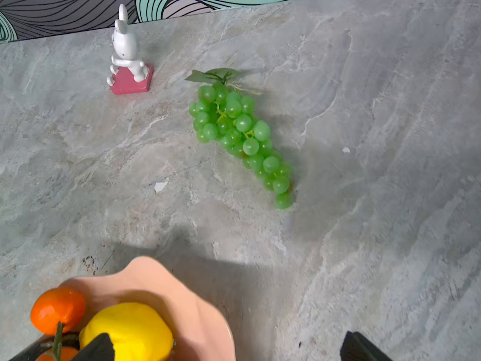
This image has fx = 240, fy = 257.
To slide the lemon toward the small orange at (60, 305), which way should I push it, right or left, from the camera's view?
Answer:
left
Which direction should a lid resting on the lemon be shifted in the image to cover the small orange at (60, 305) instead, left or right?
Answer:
left
